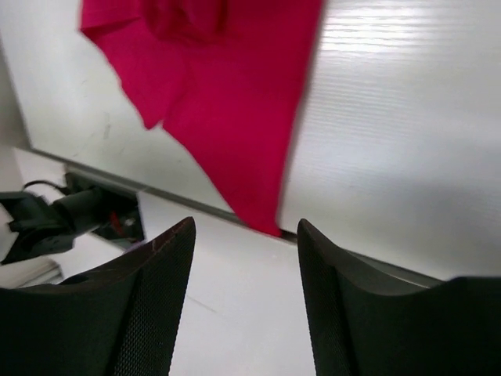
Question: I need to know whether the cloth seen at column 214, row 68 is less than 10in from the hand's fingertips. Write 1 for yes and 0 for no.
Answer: 1

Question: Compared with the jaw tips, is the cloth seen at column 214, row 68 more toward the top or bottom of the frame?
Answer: top

